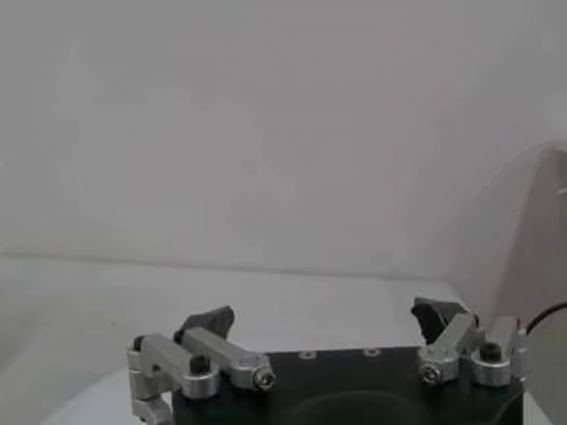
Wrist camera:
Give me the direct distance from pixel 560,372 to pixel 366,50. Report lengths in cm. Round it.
49
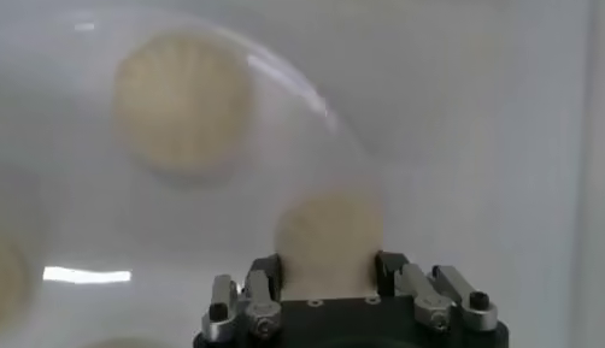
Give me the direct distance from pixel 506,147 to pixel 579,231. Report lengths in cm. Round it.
10
